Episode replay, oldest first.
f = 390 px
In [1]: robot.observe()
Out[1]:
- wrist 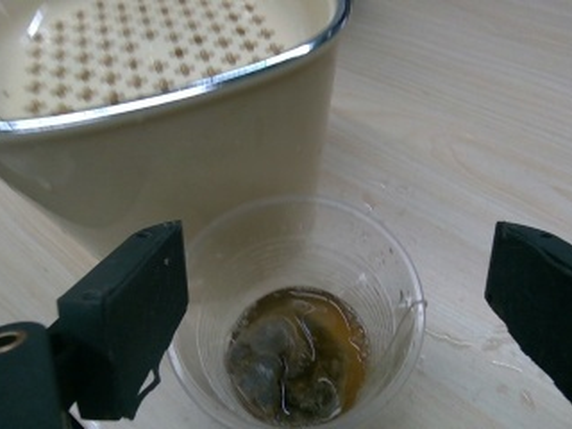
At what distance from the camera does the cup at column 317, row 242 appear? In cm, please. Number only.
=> 21.8
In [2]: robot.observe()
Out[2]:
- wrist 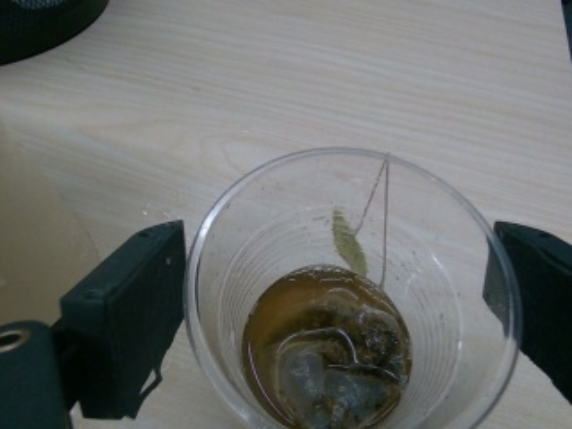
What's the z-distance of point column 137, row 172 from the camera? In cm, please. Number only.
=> 22.0
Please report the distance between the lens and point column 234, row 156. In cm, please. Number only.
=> 22.7
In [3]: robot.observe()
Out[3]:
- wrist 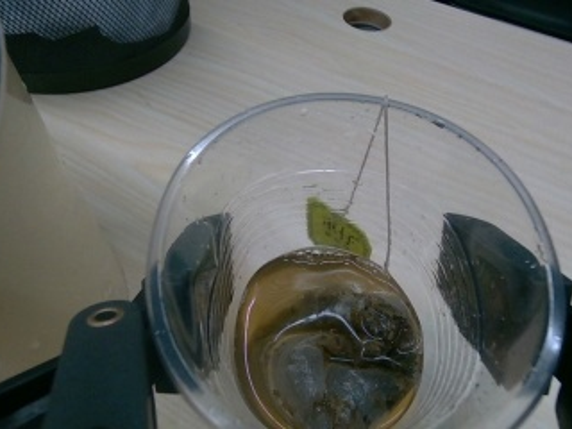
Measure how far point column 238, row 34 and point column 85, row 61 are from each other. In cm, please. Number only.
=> 13.5
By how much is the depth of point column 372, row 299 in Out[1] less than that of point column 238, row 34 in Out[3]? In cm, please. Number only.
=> 15.5
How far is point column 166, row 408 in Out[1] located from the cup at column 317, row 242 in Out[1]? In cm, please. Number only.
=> 11.0
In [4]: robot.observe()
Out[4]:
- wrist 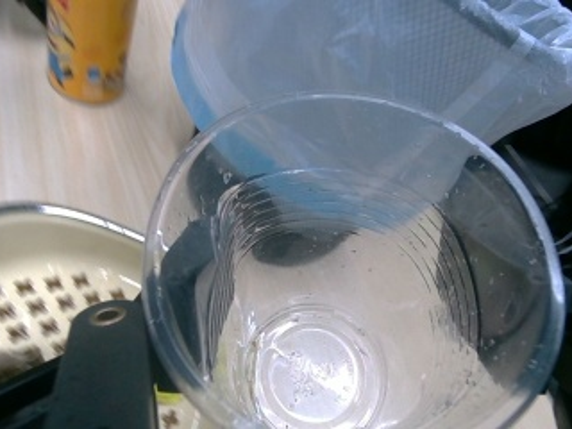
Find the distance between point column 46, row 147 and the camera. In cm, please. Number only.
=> 33.7
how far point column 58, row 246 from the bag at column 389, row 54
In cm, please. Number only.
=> 17.8
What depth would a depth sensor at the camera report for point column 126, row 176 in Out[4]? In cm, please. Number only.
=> 35.6
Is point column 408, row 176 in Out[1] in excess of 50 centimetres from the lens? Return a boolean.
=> False
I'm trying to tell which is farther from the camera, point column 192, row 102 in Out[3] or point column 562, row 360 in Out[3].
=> point column 192, row 102 in Out[3]
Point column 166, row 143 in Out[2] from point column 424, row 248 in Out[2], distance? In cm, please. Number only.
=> 17.2
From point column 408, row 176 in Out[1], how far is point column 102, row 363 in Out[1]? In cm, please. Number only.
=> 22.2
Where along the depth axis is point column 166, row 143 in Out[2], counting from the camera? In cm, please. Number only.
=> 23.2
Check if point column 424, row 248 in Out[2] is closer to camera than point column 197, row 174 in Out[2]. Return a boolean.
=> True
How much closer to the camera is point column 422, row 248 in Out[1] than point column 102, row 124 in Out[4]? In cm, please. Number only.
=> 15.7
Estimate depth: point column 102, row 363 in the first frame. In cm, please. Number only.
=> 6.5
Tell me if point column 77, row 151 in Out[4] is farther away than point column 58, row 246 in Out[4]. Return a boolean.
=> True
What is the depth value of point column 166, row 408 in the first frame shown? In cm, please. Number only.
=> 17.8
